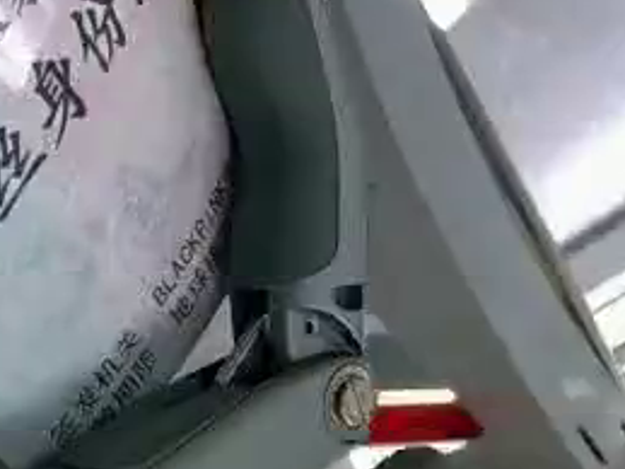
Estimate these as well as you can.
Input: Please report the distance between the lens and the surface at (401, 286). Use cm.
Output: ~129.6 cm.
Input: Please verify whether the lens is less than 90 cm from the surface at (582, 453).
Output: No.
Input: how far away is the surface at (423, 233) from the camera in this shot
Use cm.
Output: ~128.6 cm.
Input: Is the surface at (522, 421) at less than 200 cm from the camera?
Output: Yes.
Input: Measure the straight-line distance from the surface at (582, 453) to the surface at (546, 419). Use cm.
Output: ~5.1 cm.
